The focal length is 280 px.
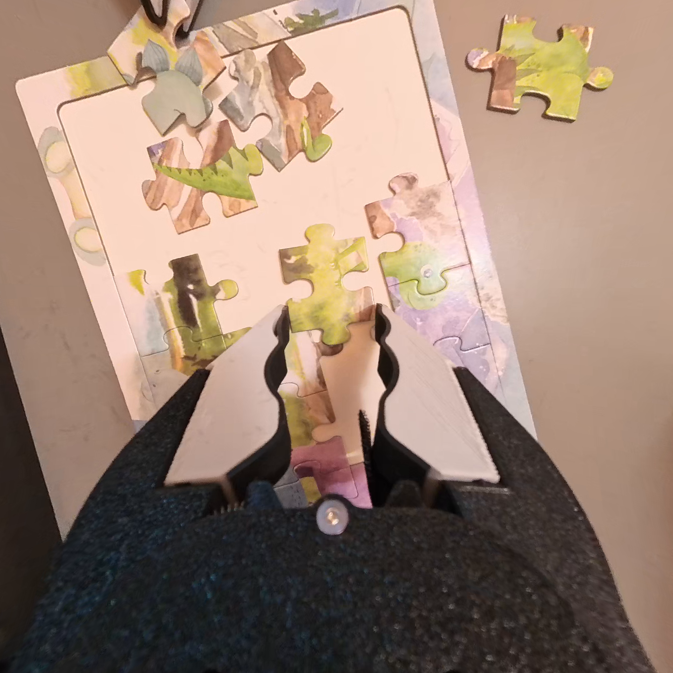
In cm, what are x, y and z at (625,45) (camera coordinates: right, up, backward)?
(15.2, 15.3, -14.8)

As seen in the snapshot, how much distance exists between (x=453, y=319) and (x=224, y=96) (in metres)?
0.169

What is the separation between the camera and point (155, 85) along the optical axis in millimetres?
144

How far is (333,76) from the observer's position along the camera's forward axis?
0.148 m

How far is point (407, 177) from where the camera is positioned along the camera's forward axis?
0.496 feet

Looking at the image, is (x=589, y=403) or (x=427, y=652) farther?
(x=589, y=403)

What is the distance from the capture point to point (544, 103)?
5.94 inches

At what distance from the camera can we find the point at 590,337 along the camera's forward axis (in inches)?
6.25

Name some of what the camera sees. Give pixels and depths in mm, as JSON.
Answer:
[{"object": "printed tray", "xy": [473, 225], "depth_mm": 154}, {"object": "tan table", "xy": [582, 255], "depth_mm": 156}]

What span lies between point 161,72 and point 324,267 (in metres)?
0.125

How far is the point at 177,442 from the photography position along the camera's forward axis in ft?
0.226

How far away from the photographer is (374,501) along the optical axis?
0.527 ft

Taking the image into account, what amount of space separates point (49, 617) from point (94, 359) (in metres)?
0.146

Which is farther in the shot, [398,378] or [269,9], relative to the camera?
[269,9]

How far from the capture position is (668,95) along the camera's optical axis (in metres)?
0.150

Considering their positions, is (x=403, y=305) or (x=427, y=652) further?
(x=403, y=305)

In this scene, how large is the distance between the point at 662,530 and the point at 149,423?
0.275 metres

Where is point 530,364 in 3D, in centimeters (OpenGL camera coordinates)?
(10.9, -1.6, -15.9)
